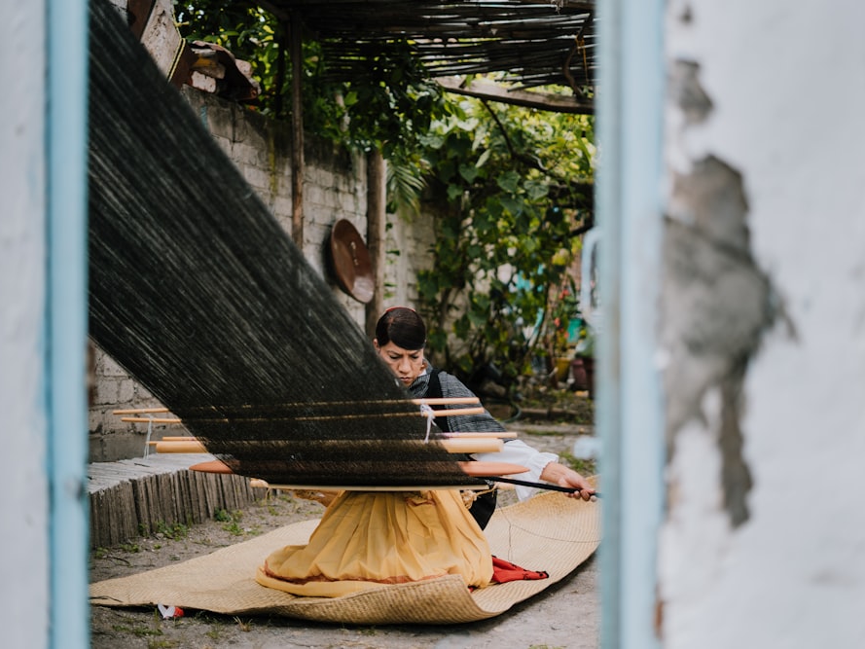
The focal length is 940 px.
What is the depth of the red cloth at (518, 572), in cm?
307.2
